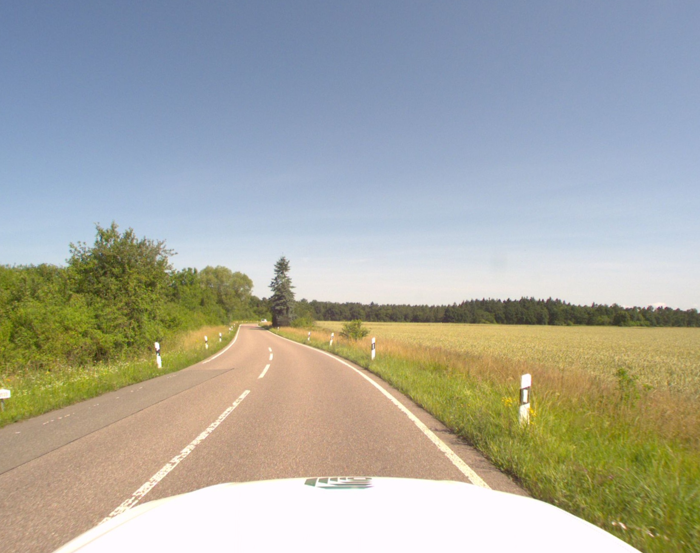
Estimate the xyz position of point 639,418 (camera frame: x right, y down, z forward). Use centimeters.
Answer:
(419, 205, 600)

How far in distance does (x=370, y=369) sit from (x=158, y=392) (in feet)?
20.5

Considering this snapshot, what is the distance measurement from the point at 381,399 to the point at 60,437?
541 centimetres

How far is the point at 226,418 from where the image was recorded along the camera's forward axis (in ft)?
21.4

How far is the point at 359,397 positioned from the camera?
823 cm

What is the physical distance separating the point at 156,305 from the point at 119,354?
5929 mm

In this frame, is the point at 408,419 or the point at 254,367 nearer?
the point at 408,419

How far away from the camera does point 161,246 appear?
2099 cm

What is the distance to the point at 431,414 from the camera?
657 centimetres

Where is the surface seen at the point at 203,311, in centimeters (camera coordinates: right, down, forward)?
(-2524, 602, 6929)

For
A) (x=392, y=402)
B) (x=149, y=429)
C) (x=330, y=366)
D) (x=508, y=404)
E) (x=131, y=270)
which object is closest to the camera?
(x=508, y=404)

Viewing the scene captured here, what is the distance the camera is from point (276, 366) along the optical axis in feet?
48.7

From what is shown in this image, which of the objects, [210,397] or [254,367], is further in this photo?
[254,367]

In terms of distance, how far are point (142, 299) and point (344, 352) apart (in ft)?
32.3

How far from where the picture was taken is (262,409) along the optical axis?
7143mm

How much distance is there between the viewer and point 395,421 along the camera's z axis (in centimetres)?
616

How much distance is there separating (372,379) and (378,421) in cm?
466

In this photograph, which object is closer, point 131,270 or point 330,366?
point 330,366

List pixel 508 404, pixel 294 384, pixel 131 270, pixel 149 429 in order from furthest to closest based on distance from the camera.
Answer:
pixel 131 270
pixel 294 384
pixel 149 429
pixel 508 404

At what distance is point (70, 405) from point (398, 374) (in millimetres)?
7767

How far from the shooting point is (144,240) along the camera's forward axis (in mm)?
18863

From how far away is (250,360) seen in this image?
57.8 feet

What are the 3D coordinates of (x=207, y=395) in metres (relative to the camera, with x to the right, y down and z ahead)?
(-3.19, 2.62, 8.80)
